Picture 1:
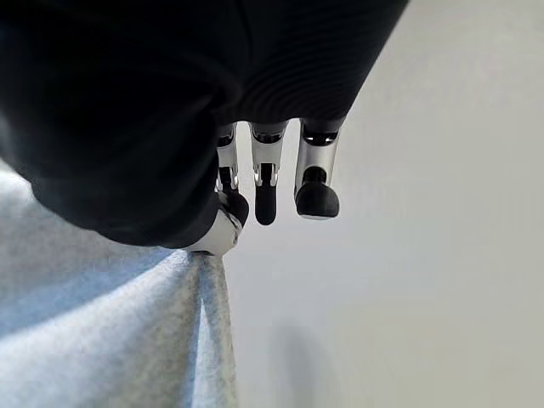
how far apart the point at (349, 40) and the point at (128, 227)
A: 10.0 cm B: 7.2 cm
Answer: B
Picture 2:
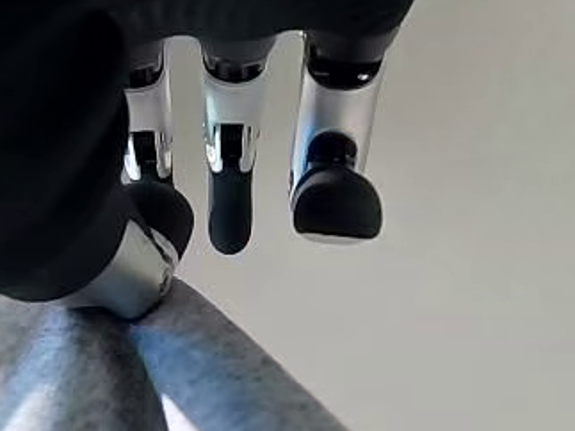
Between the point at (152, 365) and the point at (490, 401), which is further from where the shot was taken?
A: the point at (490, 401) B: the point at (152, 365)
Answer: A
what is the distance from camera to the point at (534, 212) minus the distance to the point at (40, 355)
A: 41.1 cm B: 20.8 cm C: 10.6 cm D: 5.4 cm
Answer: A
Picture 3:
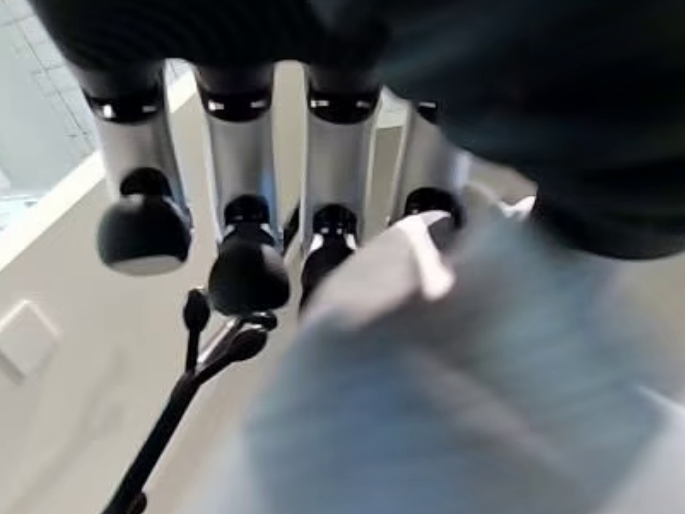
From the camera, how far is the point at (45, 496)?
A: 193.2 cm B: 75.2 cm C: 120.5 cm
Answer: B
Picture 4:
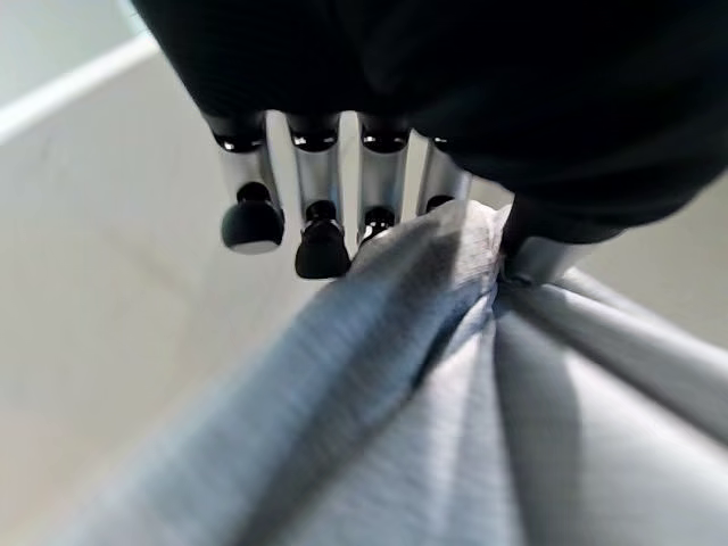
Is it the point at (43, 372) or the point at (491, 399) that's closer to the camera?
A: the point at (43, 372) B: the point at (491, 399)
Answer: B
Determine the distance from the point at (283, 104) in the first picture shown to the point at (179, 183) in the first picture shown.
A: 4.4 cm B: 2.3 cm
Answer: A
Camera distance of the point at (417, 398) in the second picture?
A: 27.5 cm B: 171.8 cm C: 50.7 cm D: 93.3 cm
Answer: C
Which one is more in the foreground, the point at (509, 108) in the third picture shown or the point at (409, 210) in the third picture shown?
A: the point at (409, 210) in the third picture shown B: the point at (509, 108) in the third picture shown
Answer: B
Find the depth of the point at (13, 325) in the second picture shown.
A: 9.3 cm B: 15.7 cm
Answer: A
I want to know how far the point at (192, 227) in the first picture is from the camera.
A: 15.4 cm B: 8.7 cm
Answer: B
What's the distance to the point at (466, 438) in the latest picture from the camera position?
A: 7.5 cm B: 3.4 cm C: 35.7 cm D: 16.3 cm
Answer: A
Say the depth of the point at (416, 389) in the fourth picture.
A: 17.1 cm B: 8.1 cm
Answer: B
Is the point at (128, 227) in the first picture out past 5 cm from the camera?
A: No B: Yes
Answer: B
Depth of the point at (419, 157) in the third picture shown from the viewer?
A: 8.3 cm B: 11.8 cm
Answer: B
